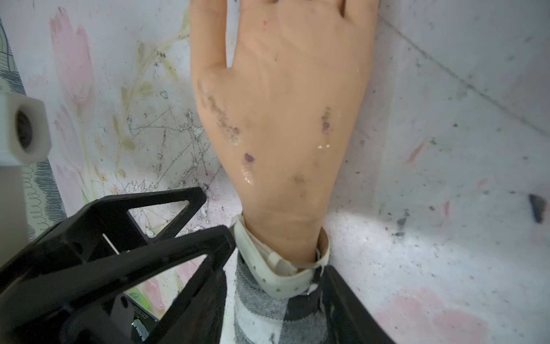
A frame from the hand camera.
The Euclidean distance from the gripper fingertips to the white-strapped watch near (285, 280) is 0.006 m.
